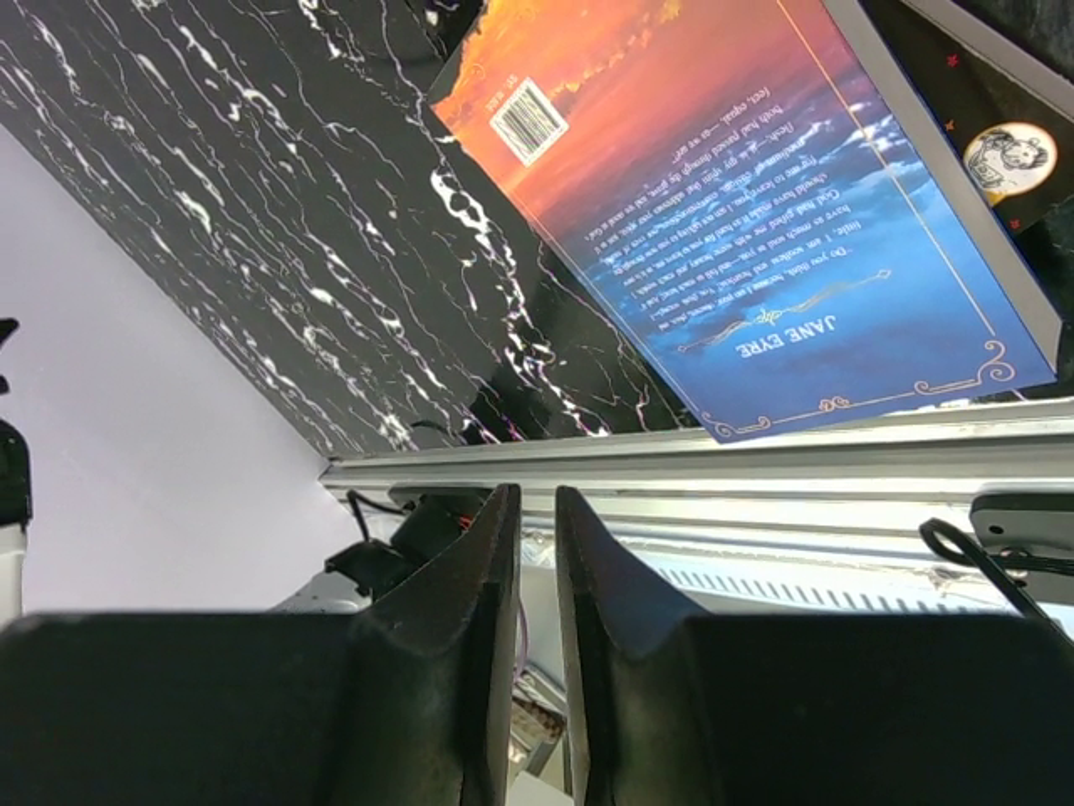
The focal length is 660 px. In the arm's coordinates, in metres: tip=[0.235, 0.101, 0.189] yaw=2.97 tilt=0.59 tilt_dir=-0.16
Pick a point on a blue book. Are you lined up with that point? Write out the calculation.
Blue book: pixel (710, 158)
Going straight down, the gripper lands at: (763, 204)
Gap right in the picture ≈ -0.021 m
Gap up in the picture ≈ 0.011 m
Picture right, in the arm's axes = (cos(yaw), sin(yaw)) = (cos(2.97), sin(2.97)) = (-0.985, 0.171)
Picture up, in the arm's axes = (-sin(yaw), cos(yaw)) = (-0.171, -0.985)
Move = gap right * picture right + gap up * picture up = -0.021 * (-0.985, 0.171) + 0.011 * (-0.171, -0.985) = (0.019, -0.014) m
Goal = tip + move = (0.235, 0.101) + (0.019, -0.014) = (0.254, 0.087) m
Length of the move = sqrt(0.019^2 + (-0.014)^2) = 0.024 m
Lined up (within 0.02 m)? 0.024 >= 0.02, so no
